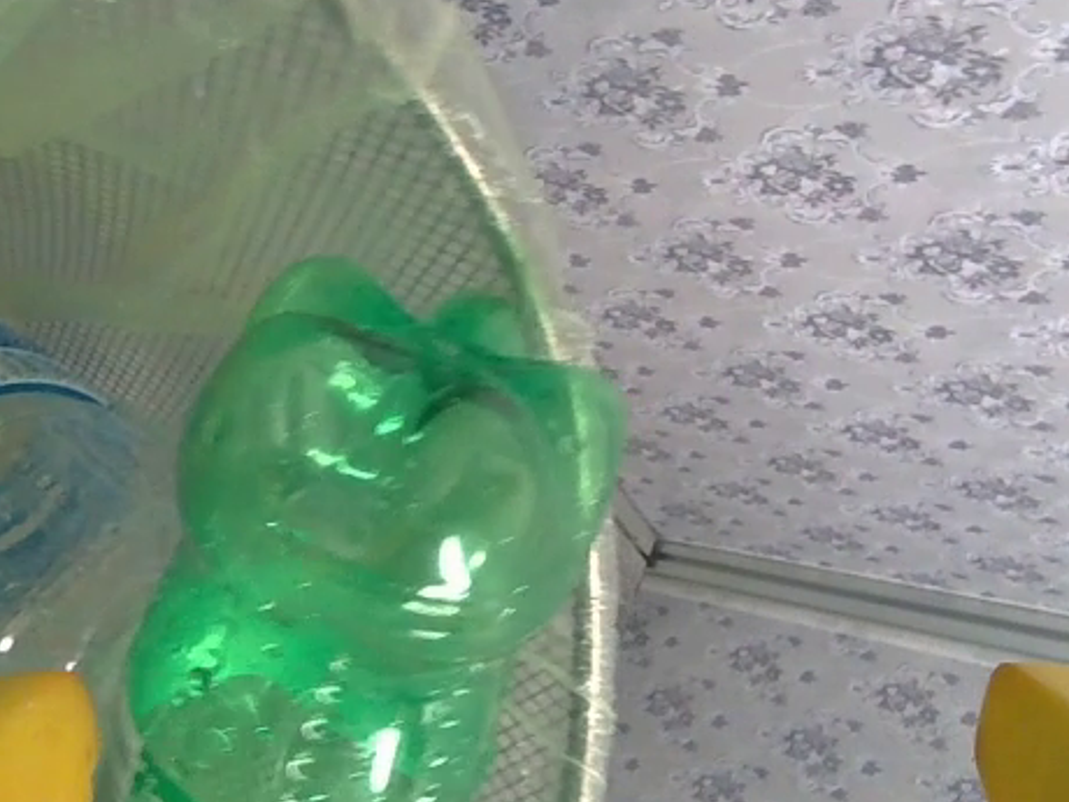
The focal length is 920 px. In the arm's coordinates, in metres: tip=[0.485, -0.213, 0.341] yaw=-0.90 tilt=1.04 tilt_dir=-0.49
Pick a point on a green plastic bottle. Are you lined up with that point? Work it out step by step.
Green plastic bottle: at (396, 489)
Where the gripper would land, going straight down: (198, 617)
Gap right in the image ≈ 0.010 m
Gap up in the image ≈ 0.019 m
Image right, in the arm's axes = (cos(yaw), sin(yaw)) = (cos(-0.90), sin(-0.90)) = (0.622, -0.783)
Image up, in the arm's axes = (-sin(yaw), cos(yaw)) = (0.783, 0.622)
Move = gap right × image right + gap up × image up = 0.010 × (0.622, -0.783) + 0.019 × (0.783, 0.622) = (0.021, 0.004) m
Target = tip + move = (0.485, -0.213) + (0.021, 0.004) = (0.506, -0.209) m
Length of the move = √(0.021² + 0.004²) = 0.021 m
Lined up (within 0.02 m)? 0.021 ≥ 0.02, so no
